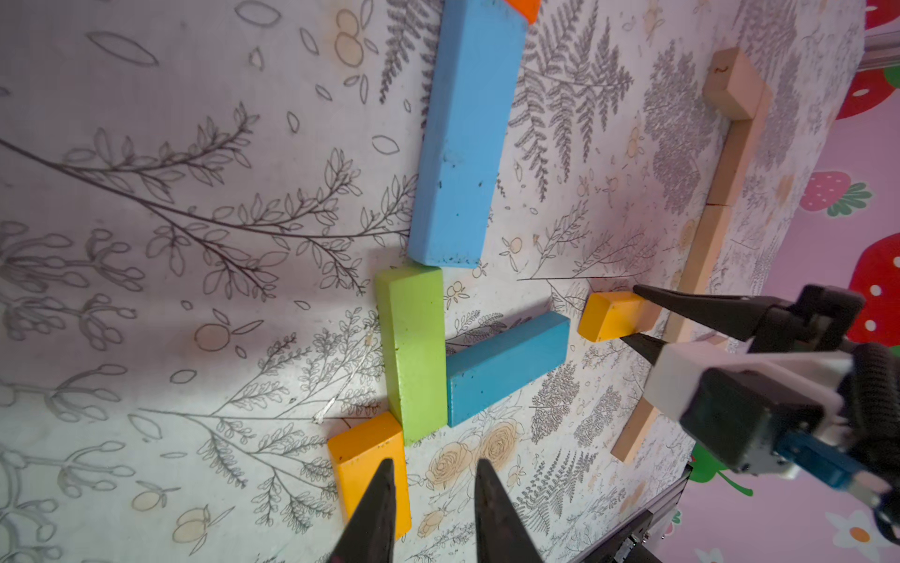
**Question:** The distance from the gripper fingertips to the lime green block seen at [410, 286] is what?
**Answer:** 5.8 centimetres.

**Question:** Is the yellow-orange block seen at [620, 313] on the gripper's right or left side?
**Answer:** Right.

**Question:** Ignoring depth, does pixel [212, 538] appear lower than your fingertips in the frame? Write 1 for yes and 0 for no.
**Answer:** 1.

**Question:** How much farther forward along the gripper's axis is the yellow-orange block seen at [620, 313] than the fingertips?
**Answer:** 12.6 centimetres.

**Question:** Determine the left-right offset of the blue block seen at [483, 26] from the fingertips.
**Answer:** Right: 1.5 centimetres.

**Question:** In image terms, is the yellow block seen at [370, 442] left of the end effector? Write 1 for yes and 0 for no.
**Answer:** 1

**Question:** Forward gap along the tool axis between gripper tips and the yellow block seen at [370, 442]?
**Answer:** 2.6 centimetres.

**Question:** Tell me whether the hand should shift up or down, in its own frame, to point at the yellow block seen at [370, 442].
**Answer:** Down.

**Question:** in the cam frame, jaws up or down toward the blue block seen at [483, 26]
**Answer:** Up.

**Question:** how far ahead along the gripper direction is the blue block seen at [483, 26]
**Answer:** 6.7 centimetres.

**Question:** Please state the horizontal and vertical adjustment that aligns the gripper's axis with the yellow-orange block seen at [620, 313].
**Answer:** Right: 12.7 centimetres / down: 2.3 centimetres.

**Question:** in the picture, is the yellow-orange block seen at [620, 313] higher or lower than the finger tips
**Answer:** Higher.

